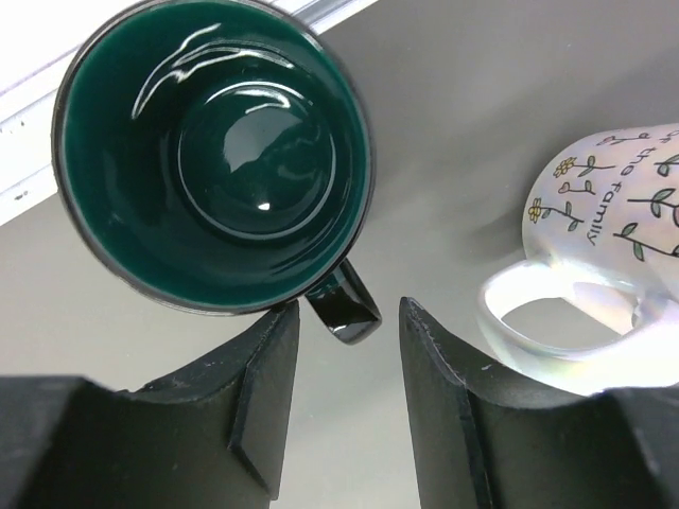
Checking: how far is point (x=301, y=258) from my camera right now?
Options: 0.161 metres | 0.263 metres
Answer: 0.161 metres
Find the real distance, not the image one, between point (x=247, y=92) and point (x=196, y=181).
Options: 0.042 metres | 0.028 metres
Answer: 0.042 metres
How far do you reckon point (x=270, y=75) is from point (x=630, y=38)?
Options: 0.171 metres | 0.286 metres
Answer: 0.171 metres
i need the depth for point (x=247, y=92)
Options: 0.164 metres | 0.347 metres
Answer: 0.164 metres
